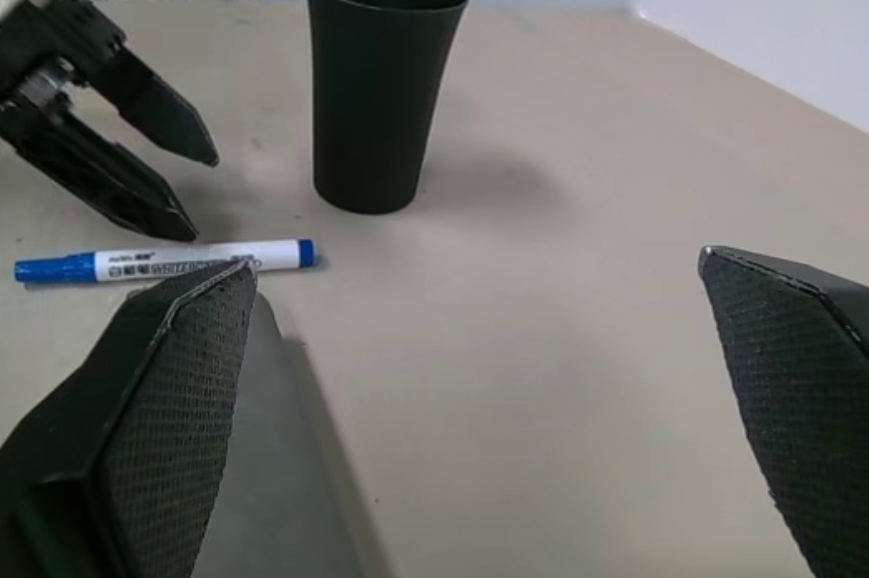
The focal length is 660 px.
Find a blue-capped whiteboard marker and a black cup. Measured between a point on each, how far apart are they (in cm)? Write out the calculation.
Blue-capped whiteboard marker: pixel (130, 264), depth ≈ 27.0 cm
Black cup: pixel (373, 170), depth ≈ 32.3 cm
Gap in the image plane ≈ 10.7 cm
Depth gap = 32.3 - 27.0 = 5.3 cm
Straight-line distance = √(gap in the image plane² + depth gap²) = √(10.7² + 5.3²) = 11.9 cm
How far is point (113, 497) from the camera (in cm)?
6.0
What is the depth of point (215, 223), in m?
0.32
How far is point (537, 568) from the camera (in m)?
0.19
